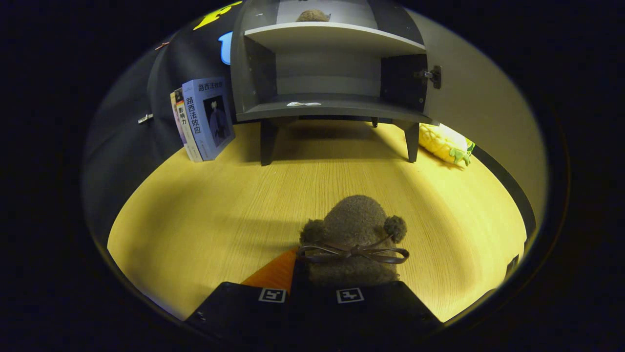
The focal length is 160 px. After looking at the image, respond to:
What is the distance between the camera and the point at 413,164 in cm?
31.3

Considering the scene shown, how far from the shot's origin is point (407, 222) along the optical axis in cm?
19.2

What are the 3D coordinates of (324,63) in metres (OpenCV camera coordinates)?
(0.026, -0.420, 0.359)

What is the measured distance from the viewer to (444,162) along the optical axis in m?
0.33

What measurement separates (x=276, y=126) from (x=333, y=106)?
0.12m

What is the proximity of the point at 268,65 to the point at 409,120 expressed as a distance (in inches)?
14.26

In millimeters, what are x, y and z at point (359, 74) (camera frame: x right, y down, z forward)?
(135, -393, 381)

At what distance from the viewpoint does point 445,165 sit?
1.036ft

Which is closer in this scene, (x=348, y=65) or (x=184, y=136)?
(x=184, y=136)

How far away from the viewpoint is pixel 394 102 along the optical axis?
332 millimetres

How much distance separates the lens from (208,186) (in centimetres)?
27.1

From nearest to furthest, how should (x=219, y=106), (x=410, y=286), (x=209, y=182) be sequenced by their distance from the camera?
(x=410, y=286) < (x=209, y=182) < (x=219, y=106)

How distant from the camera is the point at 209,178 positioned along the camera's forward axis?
0.29 meters

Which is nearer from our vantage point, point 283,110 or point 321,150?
point 283,110

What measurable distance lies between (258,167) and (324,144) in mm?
175

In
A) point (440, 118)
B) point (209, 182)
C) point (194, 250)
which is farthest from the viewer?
point (209, 182)

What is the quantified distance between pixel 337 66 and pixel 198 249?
1.980ft

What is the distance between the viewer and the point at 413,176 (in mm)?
277

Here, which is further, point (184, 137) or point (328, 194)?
point (184, 137)

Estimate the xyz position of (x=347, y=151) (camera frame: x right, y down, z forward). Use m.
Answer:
(0.072, -0.082, 0.357)

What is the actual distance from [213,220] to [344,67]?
562mm

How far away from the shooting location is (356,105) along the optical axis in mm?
240

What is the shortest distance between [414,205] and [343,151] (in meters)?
0.20
